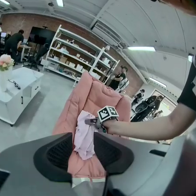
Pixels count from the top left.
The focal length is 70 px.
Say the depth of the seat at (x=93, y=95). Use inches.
The seat at (x=93, y=95) sits about 25.7 inches away.
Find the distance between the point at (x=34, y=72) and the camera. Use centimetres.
It's about 87.7 centimetres away.
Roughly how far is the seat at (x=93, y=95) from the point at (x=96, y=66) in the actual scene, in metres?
It's about 3.320 metres.
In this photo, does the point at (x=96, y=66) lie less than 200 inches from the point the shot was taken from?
Yes
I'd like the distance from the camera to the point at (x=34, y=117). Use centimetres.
About 70.3 centimetres from the camera.
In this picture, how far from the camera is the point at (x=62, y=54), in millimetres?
It's roughly 2294 millimetres from the lens.
